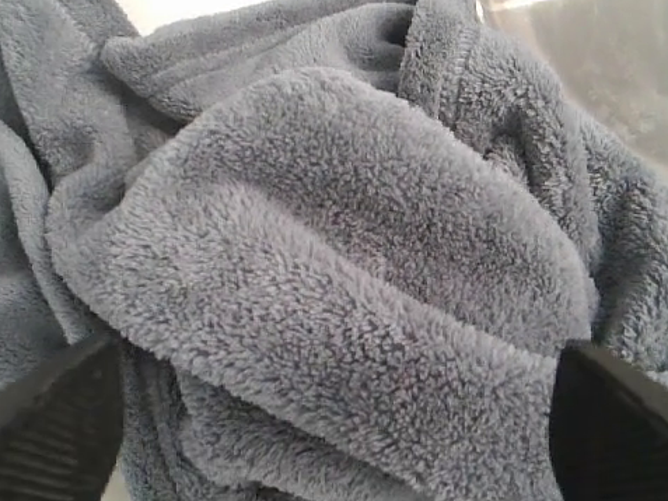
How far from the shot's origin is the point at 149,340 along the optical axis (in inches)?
7.16

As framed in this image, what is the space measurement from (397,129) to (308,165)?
0.084 feet

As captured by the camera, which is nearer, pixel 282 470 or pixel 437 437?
pixel 437 437

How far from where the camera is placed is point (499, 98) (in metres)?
0.232

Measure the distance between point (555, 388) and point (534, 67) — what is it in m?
0.144

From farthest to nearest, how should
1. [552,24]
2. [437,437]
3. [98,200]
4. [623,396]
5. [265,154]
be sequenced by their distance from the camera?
[552,24], [98,200], [265,154], [437,437], [623,396]

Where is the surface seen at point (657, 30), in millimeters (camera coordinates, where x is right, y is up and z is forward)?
(138, 94, 295)

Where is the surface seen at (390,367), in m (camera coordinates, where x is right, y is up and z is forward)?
(0.013, -0.027, 0.163)

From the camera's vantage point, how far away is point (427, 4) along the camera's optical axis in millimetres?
241

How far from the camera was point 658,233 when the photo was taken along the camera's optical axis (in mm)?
221

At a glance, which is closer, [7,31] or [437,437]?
[437,437]

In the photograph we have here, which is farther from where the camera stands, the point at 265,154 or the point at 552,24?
the point at 552,24

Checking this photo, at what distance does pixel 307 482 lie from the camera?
192 mm

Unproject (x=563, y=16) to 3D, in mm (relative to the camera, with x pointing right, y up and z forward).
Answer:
(99, 101, 297)

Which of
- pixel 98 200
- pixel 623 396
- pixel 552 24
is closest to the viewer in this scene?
pixel 623 396

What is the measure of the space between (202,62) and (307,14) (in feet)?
0.162

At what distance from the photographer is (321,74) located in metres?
0.192

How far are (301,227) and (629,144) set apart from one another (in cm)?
16.3

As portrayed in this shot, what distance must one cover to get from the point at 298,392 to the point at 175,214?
2.44 inches

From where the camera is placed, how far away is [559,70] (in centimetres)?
29.1

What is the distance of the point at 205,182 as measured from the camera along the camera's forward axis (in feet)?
0.637

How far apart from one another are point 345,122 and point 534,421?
0.287 ft

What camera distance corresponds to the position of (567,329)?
7.30 inches
